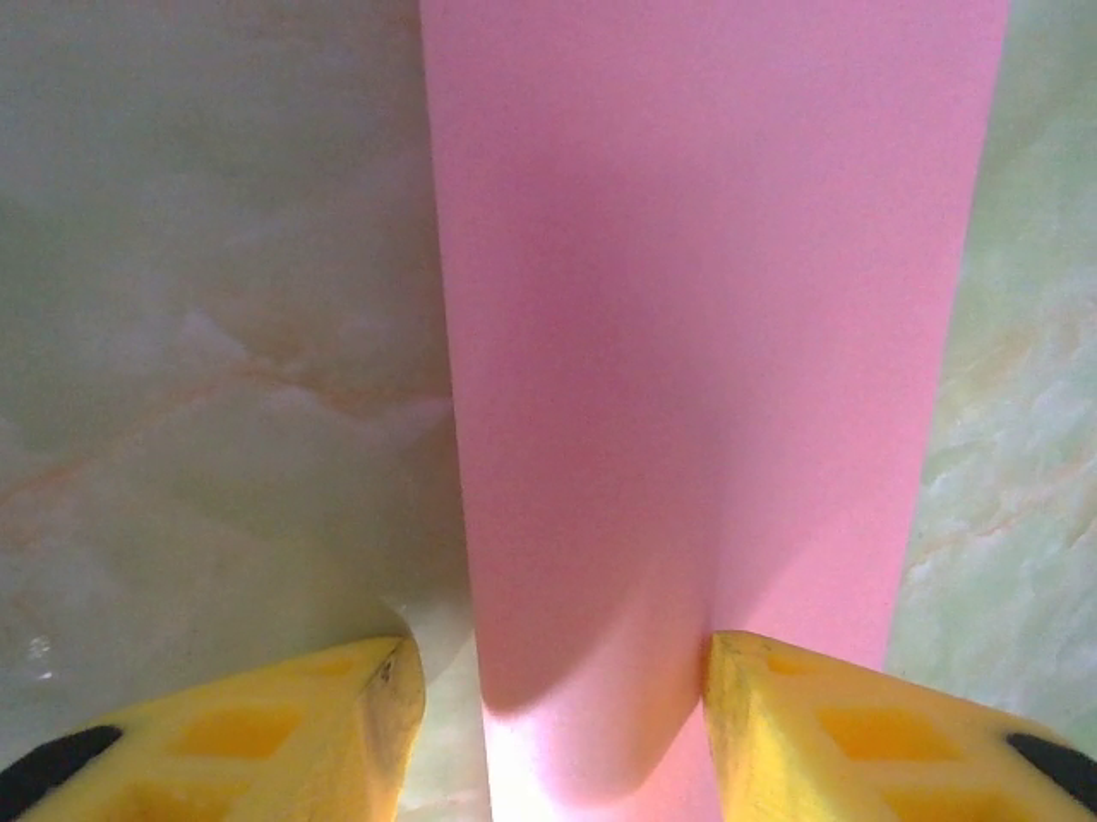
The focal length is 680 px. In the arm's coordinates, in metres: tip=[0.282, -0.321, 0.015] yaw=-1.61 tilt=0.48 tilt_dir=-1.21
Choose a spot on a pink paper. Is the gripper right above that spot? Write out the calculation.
Pink paper: at (703, 197)
Where the gripper would land: (554, 618)
Gap right in the picture ≈ 0.019 m
Gap up in the picture ≈ 0.057 m
Picture right, in the arm's axes = (cos(yaw), sin(yaw)) = (cos(-1.61), sin(-1.61)) = (-0.039, -0.999)
Picture up, in the arm's axes = (-sin(yaw), cos(yaw)) = (0.999, -0.039)
Move = gap right * picture right + gap up * picture up = 0.019 * (-0.039, -0.999) + 0.057 * (0.999, -0.039) = (0.056, -0.021) m
Target = tip + move = (0.282, -0.321) + (0.056, -0.021) = (0.338, -0.342) m
Distance to move = sqrt(0.056^2 + (-0.021)^2) = 0.060 m
Lined up (within 0.02 m)? 0.060 >= 0.02, so no
